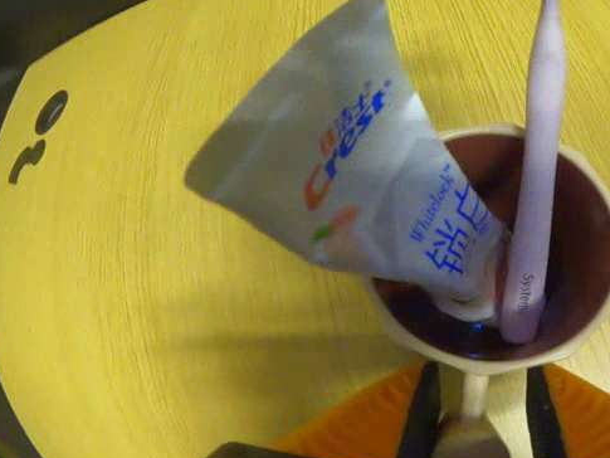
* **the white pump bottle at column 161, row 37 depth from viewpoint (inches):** no white pump bottle visible
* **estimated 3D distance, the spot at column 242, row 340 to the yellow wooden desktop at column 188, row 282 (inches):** 2.0
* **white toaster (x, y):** not found
